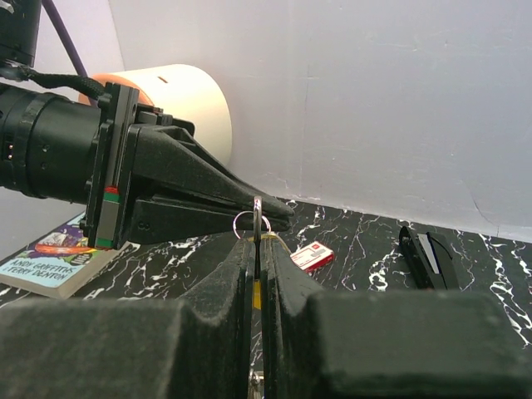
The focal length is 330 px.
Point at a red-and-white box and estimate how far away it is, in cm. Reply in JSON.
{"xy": [314, 256], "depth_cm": 48.9}
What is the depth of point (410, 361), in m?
0.030
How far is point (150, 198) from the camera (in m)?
0.156
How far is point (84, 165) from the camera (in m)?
0.166
